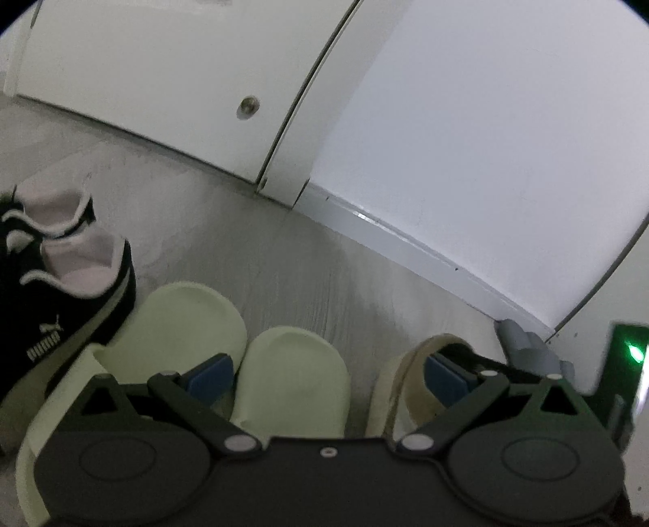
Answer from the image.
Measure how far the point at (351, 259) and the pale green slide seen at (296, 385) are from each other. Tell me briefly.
Roughly 275 millimetres.
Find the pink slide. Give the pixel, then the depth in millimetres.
I don't see the pink slide anywhere in the frame.
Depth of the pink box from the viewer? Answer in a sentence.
I don't see any pink box in this image.
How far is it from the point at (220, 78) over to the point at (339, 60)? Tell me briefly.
Looks like 192 millimetres.
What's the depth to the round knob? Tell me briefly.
410 millimetres.
